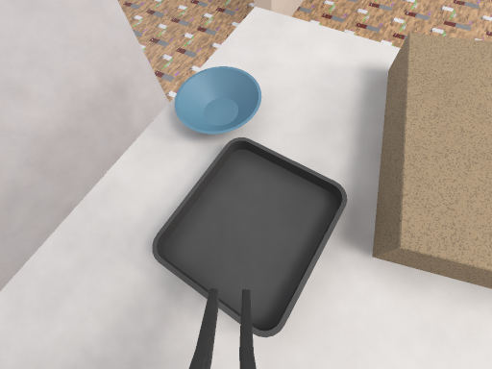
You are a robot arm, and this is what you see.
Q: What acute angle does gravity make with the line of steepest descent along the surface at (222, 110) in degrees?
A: roughly 90°
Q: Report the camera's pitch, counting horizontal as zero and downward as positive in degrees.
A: roughly 65°
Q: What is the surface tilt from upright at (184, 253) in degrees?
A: roughly 90°
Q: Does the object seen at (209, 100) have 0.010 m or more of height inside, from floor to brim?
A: yes
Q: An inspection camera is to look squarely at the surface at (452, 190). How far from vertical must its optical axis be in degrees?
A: roughly 0°
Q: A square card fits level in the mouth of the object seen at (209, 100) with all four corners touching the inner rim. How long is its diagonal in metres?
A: roughly 0.085 m
